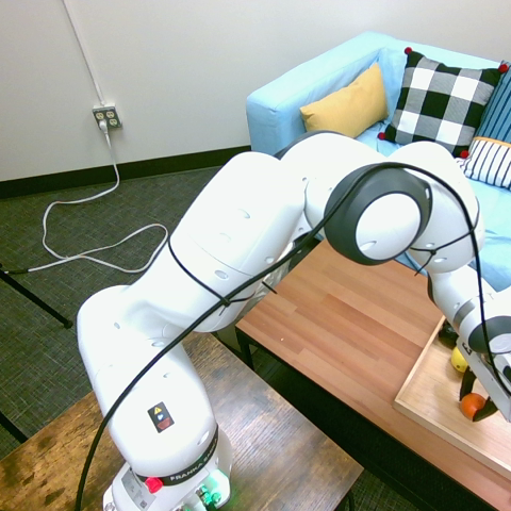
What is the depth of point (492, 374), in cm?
80.6
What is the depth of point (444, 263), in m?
0.539
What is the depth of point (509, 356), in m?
0.745
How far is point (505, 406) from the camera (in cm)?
77.0
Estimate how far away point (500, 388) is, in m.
0.782
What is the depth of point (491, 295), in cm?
70.0
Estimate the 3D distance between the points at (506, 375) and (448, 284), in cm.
18.9
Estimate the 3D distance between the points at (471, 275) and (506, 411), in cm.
25.9
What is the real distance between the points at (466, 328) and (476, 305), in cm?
4.1
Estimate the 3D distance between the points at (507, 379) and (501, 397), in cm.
5.0
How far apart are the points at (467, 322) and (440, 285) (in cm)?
8.5
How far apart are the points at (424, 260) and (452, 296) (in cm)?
21.8
